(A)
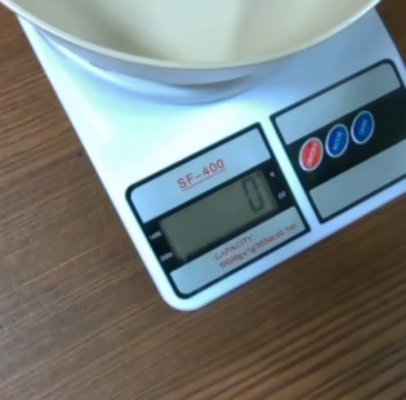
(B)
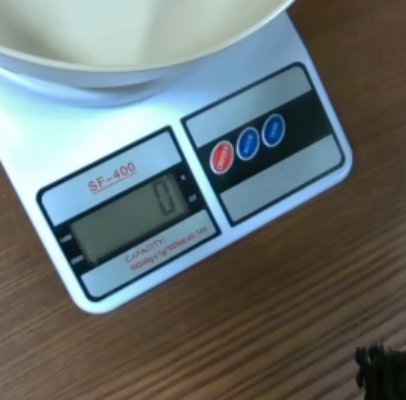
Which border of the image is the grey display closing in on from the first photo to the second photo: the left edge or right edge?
Left edge
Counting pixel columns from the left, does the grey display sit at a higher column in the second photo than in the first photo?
No
